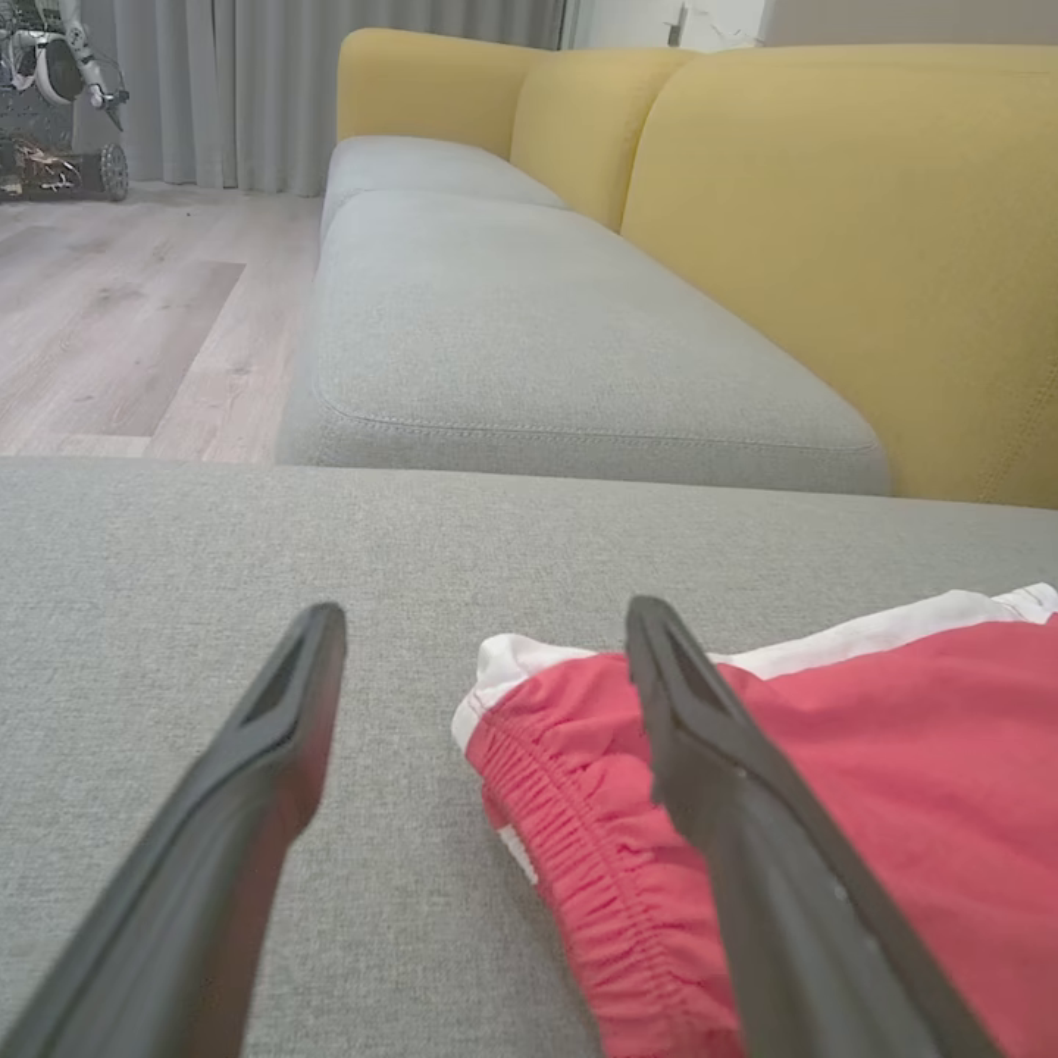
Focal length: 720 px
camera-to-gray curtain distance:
309.6cm.
